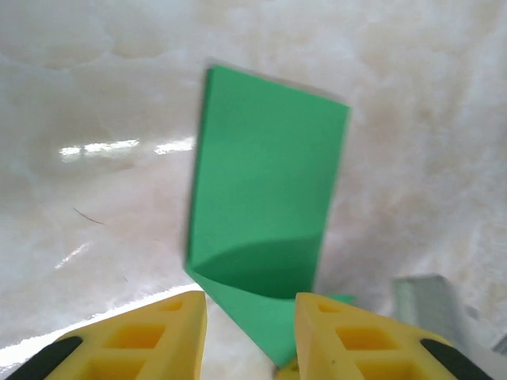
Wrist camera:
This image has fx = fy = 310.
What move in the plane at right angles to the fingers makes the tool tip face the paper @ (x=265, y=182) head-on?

0.8 cm to the right; 0.2 cm up

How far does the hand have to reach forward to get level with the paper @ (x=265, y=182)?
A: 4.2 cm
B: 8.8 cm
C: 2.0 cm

B: 8.8 cm

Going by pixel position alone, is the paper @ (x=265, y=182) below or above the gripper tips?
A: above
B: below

A: above

